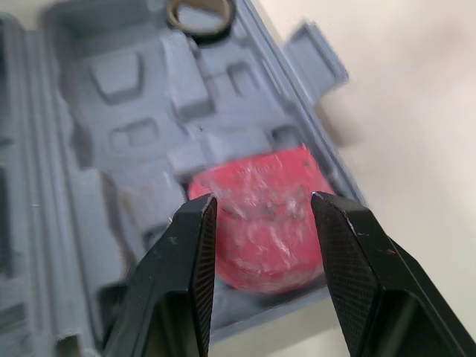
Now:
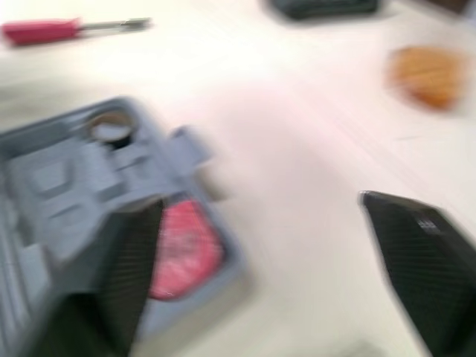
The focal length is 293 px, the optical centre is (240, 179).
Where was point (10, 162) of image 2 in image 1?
[69, 47]
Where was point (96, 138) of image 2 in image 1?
[177, 27]
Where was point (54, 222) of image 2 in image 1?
[118, 140]
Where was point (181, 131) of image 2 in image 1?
[305, 31]
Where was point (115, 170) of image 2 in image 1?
[200, 79]
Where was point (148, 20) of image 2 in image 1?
out of view
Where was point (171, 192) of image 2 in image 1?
[276, 123]
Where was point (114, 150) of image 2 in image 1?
[199, 49]
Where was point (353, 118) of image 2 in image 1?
out of view
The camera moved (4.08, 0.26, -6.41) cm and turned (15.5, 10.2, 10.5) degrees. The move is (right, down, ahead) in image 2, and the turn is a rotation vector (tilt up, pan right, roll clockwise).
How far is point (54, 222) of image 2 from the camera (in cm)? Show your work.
Match in image 1: (118, 140)
Lens distortion: small
With the camera's turn undone = (118, 140) rotated by (-15.5, -10.2, -10.5) degrees = (51, 250)
Parallax in y = 250 - 222 = 28 px
Pixels from centre = 250 - 179 = 71 px
Depth = (focal length * move down - pixels from centre * move ahead) / parallax = (293 * 0.26 - 71 * (-6.41)) / 28 = (76.18 - (-455.11)) / 28 = 531.29 / 28 = 19.0 cm
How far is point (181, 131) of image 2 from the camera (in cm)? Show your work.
Match in image 1: (305, 31)
Lens distortion: small
With the camera's turn undone = (305, 31) rotated by (-15.5, -10.2, -10.5) degrees = (230, 118)
Parallax in x = 230 - 181 = 49 px
Pixels from centre = 230 - 240 = -10 px
Depth = (focal length * move right - pixels from centre * move ahead) / parallax = (293 * 4.08 - (-10) * (-6.41)) / 49 = (1195.44 - 64.1) / 49 = 1131.34 / 49 = 23.1 cm
